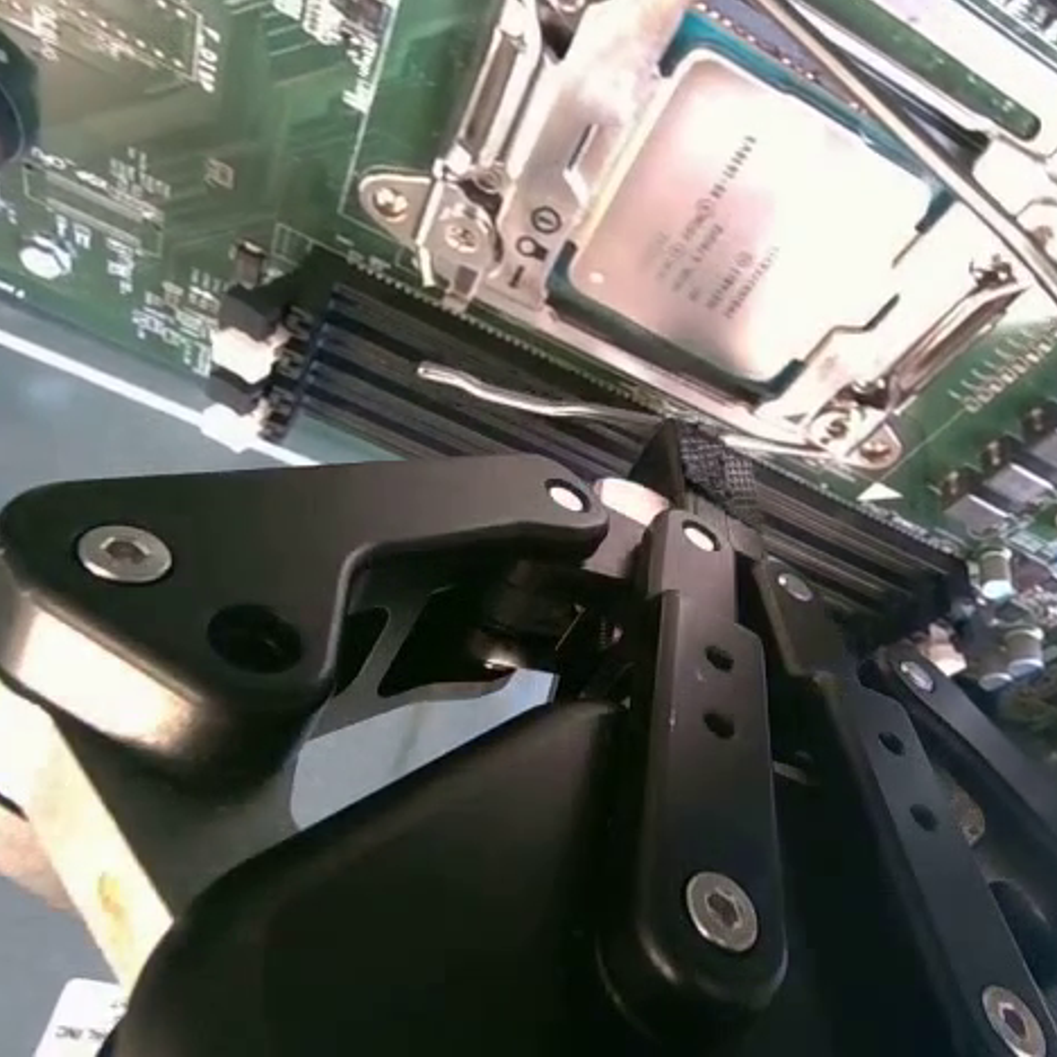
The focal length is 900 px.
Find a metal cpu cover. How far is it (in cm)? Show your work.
Location: (755, 222)
Edge pixels: (629, 165), (885, 299)
Apparent size = √((885 - 629)² + (299 - 165)²) = 289 px
True size ≈ 4.2 cm
Depth = focal length · true size / apparent size = 900 · 4.2 / 289 = 13.1 cm
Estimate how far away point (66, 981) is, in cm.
12.3
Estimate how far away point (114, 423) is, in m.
0.166
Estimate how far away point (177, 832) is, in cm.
6.2
